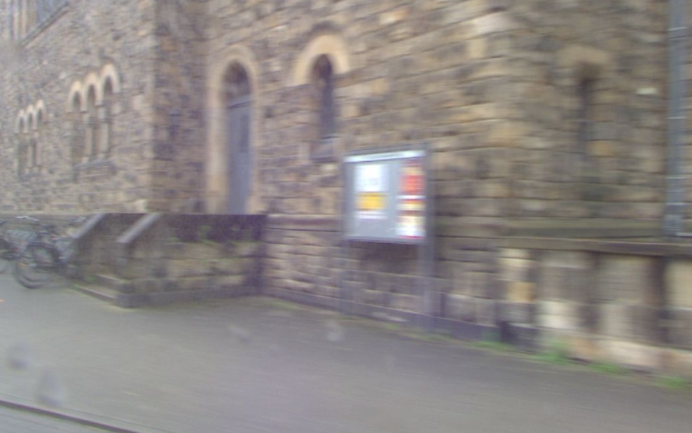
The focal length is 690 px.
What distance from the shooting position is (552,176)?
7518 mm

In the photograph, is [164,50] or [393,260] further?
[164,50]

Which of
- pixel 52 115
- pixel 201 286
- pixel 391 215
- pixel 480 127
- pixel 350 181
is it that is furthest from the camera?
pixel 52 115

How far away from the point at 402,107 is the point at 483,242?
1.99 metres

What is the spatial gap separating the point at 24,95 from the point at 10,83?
83.9 inches

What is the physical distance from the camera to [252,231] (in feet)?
33.8

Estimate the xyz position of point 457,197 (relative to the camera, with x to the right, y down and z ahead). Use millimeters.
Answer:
(1189, -203, 7531)

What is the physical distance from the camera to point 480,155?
7.26 metres

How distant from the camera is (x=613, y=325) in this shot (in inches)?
238

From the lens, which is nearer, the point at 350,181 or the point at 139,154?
the point at 350,181

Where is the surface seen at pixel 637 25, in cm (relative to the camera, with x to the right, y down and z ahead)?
(352, -224, 864)

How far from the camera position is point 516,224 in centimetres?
720

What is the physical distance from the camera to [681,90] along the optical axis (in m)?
8.76

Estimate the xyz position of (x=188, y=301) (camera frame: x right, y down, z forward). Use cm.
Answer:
(-225, 116, 963)

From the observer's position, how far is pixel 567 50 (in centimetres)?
776

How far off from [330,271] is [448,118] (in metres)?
2.63

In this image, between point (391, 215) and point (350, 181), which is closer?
point (391, 215)

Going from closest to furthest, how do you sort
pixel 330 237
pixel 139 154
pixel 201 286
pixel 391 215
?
pixel 391 215 < pixel 330 237 < pixel 201 286 < pixel 139 154

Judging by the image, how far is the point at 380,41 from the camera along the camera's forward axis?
851cm

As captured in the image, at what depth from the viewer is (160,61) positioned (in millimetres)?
11672

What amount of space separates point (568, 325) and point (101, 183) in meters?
10.2

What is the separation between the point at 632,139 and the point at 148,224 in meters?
6.28

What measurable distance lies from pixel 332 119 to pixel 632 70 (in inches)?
156
